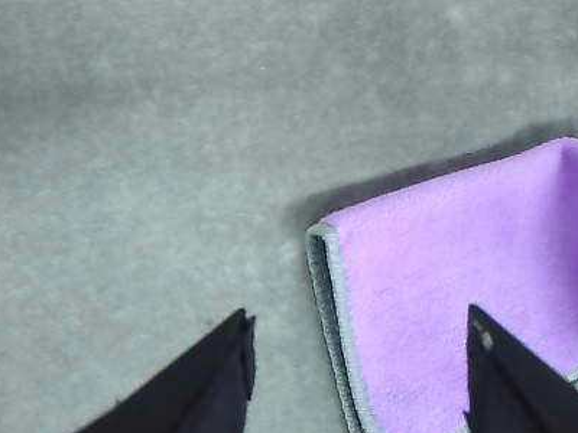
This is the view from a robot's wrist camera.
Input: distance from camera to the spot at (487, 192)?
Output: 29.7 cm
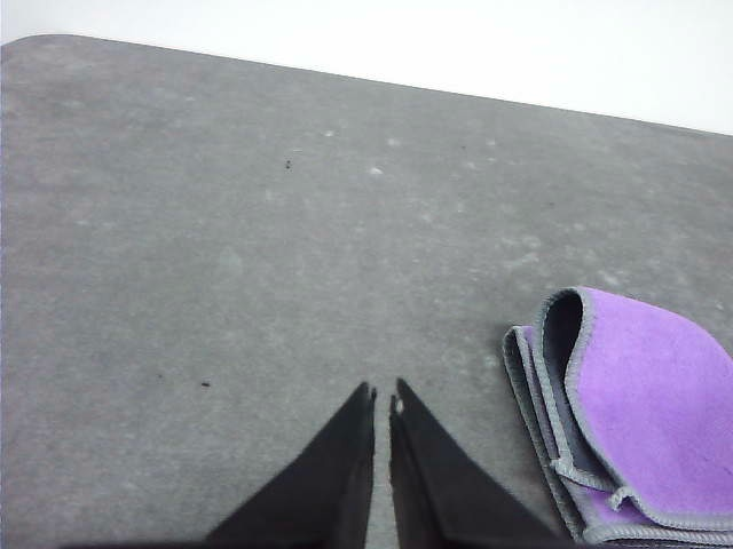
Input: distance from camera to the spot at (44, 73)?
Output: 53.3 cm
